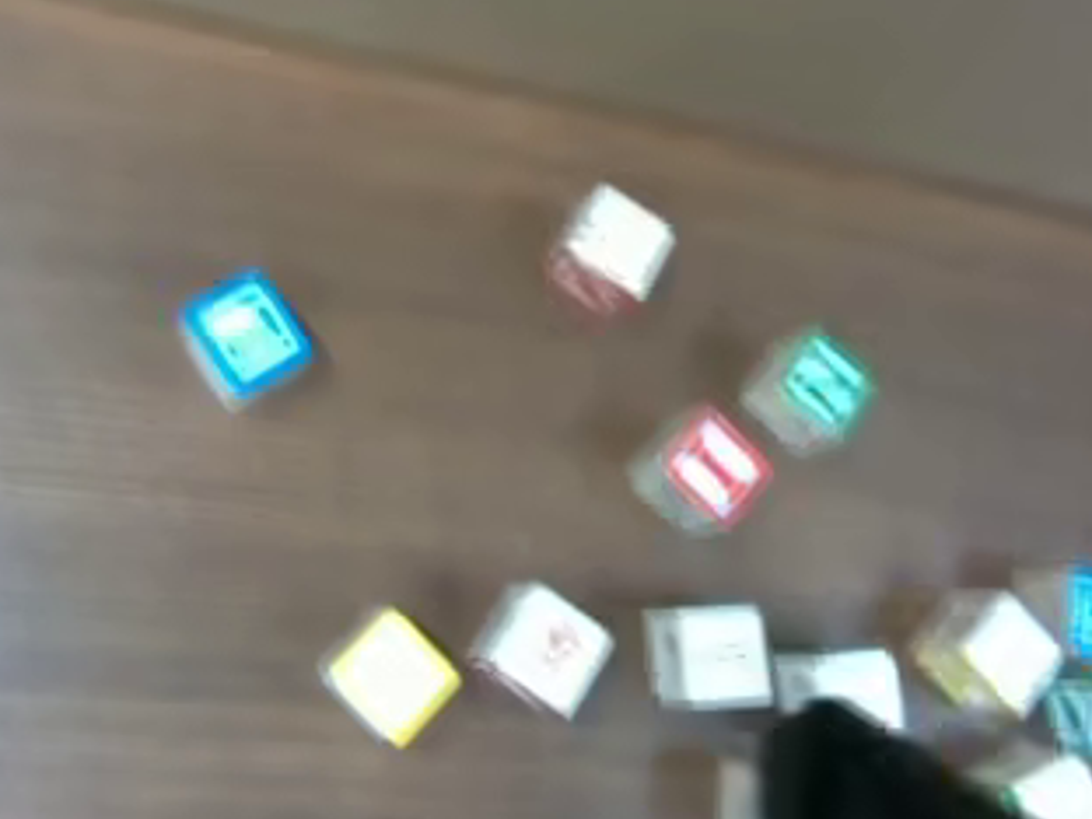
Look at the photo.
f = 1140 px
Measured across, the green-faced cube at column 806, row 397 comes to 3.9 cm.
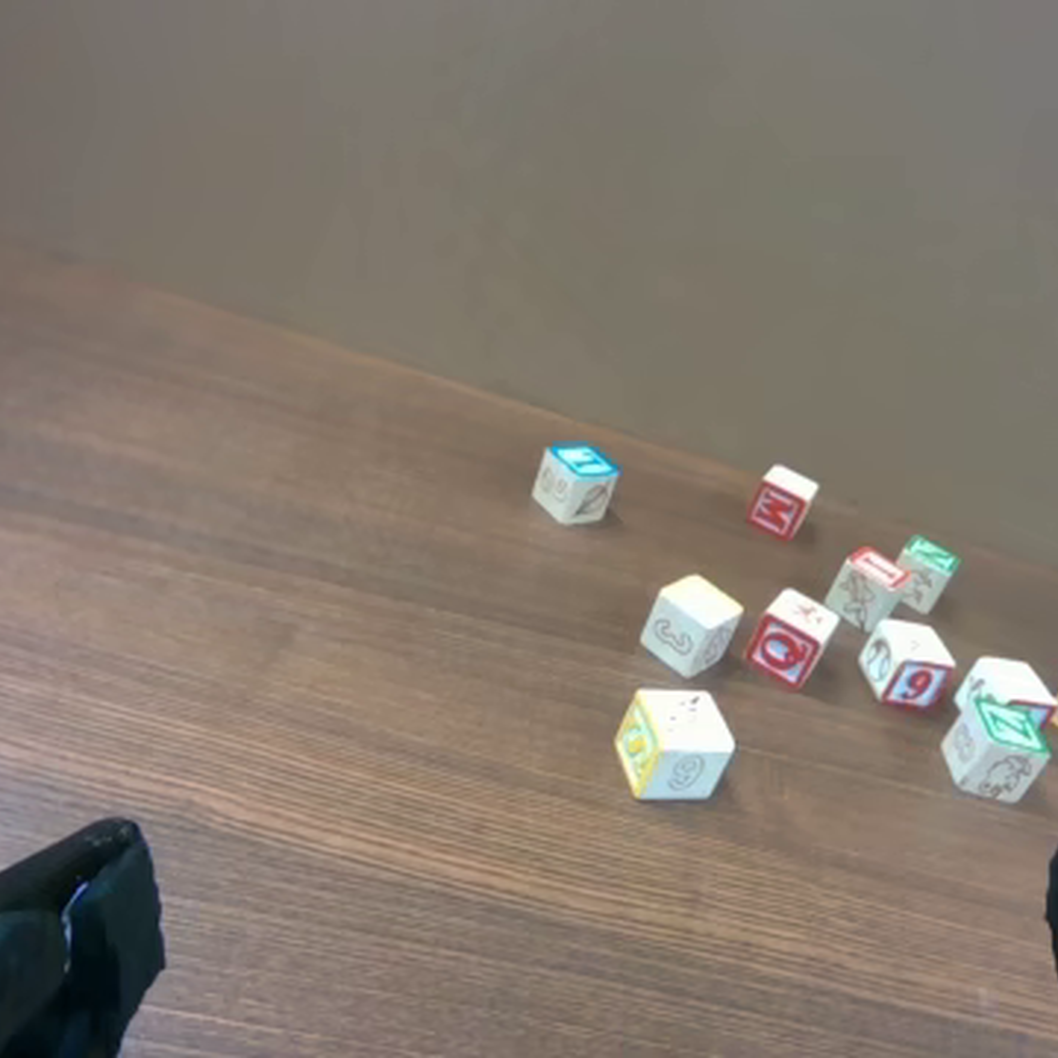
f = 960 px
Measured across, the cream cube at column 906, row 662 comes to 3.8 cm.
